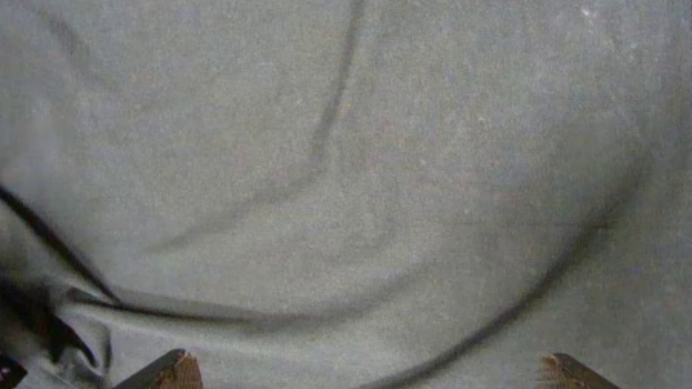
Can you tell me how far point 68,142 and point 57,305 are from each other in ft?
0.425

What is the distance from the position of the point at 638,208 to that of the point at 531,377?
101 millimetres

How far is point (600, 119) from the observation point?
212 mm

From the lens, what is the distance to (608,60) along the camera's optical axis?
0.206m

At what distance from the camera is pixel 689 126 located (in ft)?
0.654

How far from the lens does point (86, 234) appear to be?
13.89 inches

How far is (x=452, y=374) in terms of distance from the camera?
26.7 cm

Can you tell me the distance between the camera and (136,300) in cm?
34.9

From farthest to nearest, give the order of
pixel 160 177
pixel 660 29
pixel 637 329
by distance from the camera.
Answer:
1. pixel 160 177
2. pixel 637 329
3. pixel 660 29

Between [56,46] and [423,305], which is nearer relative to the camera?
[423,305]

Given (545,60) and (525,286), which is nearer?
(545,60)

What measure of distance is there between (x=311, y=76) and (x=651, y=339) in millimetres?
208

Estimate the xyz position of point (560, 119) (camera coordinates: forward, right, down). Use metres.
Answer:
(0.218, 0.096, -0.034)

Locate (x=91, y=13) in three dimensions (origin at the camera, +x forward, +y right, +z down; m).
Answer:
(0.308, -0.155, -0.110)

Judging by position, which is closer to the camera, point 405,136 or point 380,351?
point 405,136

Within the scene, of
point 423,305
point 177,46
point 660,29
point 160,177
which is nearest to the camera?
point 660,29

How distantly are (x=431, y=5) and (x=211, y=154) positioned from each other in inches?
5.91

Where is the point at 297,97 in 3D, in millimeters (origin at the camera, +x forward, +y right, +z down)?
(267, -25, -51)

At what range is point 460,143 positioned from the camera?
238mm

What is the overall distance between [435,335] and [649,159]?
13.5cm

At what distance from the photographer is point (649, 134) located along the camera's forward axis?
206 millimetres

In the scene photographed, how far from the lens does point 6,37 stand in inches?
13.41

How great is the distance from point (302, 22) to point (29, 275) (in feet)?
0.968
